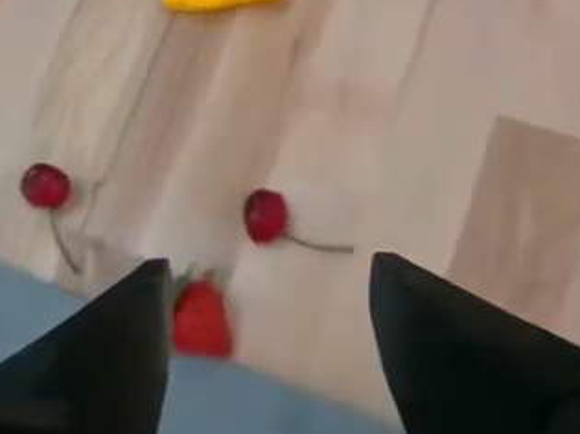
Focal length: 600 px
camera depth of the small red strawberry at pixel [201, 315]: 0.255 metres
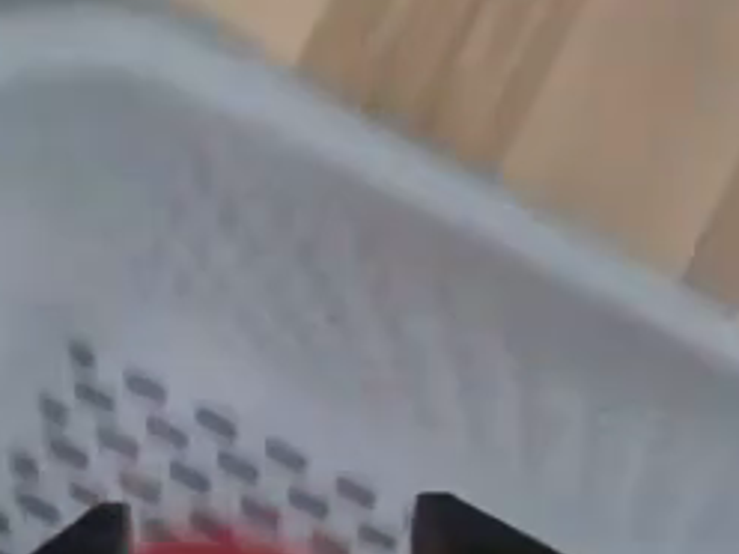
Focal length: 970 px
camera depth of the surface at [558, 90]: 0.216 metres
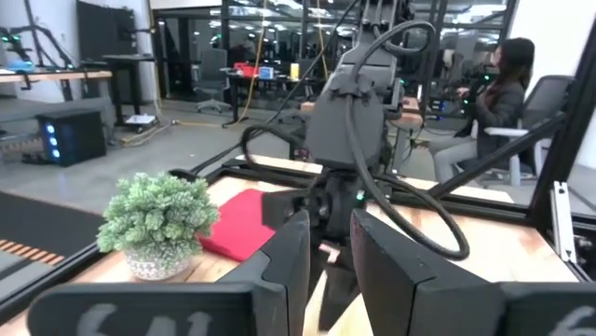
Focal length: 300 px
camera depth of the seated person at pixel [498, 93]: 1.866 metres
